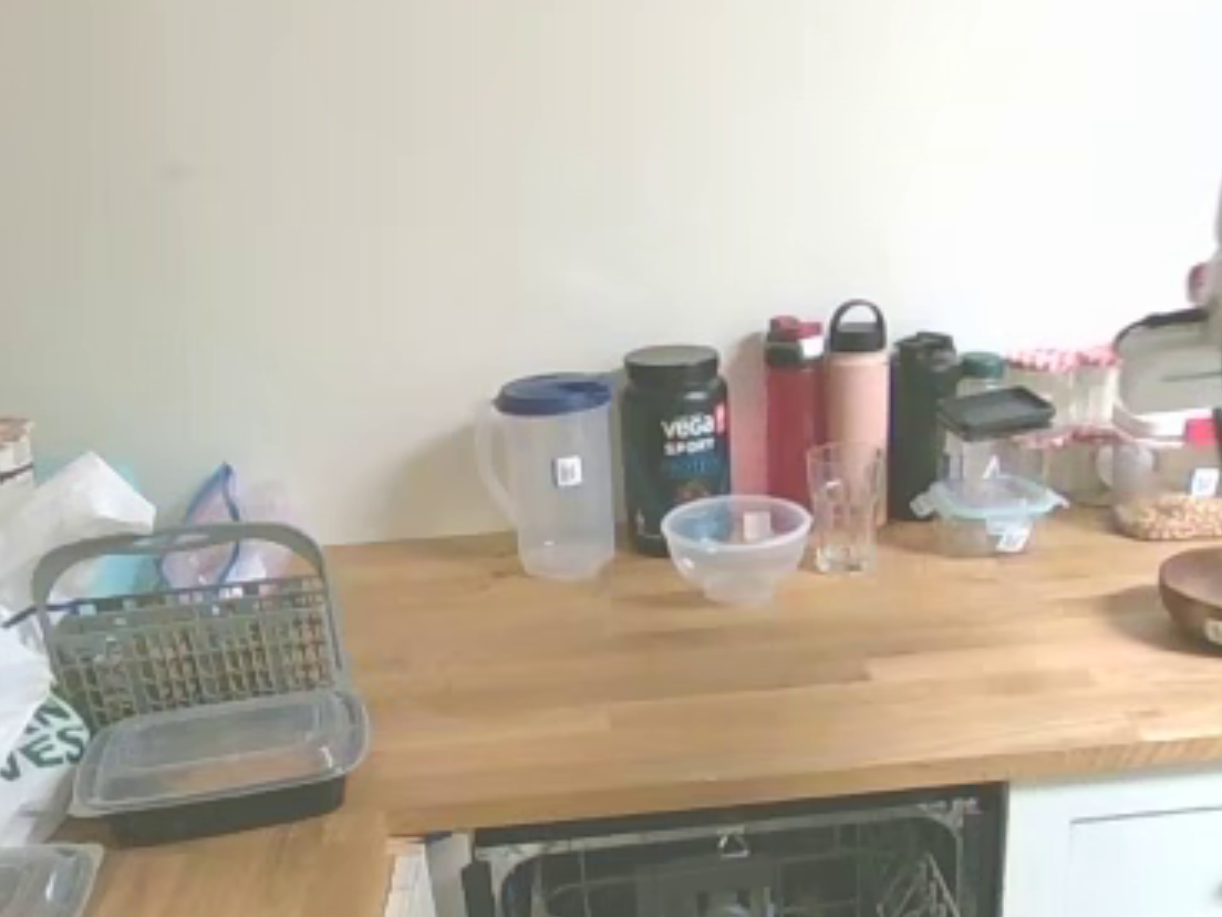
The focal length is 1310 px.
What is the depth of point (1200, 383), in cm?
98.8
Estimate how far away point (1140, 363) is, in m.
0.973
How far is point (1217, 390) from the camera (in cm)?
99.3
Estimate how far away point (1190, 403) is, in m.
1.007
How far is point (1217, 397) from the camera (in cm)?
99.9
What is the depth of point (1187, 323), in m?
0.952
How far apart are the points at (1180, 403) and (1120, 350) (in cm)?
7.0
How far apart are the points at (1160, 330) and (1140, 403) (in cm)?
6.7
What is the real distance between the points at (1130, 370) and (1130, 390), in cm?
2.3
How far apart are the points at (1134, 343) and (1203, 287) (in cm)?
7.0
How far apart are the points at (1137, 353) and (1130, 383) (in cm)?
2.9
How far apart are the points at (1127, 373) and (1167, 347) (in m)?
0.034
